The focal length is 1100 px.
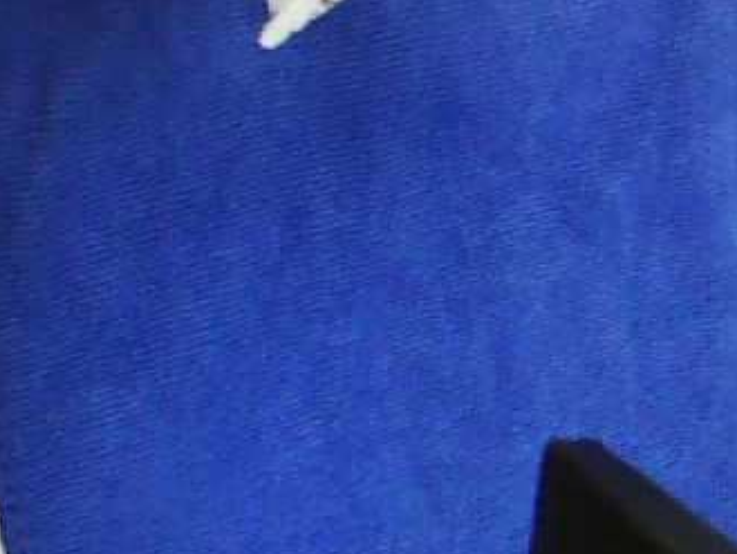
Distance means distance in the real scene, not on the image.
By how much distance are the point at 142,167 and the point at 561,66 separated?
0.263 feet

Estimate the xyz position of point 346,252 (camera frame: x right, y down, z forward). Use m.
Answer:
(-0.004, -0.004, 0.198)

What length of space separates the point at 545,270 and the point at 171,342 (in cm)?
7.4

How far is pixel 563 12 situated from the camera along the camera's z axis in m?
0.205

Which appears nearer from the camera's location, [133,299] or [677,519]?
[677,519]

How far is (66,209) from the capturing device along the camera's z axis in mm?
176

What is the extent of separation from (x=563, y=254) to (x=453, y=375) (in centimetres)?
3.1

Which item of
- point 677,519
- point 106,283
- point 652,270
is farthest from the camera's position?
point 652,270

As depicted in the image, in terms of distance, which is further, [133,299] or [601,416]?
[601,416]

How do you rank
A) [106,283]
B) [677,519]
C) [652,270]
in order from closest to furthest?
1. [677,519]
2. [106,283]
3. [652,270]

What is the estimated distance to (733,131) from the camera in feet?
0.745

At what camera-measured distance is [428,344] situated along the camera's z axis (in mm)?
211

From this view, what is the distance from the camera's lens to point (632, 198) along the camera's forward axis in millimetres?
221

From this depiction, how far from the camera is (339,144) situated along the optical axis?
19.3 cm

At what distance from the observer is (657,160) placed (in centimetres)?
22.1

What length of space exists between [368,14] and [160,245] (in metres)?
0.053

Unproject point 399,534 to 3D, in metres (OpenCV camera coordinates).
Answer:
(0.006, 0.050, 0.219)

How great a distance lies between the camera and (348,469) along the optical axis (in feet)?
0.689

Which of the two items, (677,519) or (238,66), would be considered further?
(238,66)

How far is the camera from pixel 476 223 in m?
0.209

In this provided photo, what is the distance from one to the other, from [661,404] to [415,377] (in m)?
0.057

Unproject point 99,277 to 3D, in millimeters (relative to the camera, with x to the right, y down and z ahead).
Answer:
(-45, 0, 181)

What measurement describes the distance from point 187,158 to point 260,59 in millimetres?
21
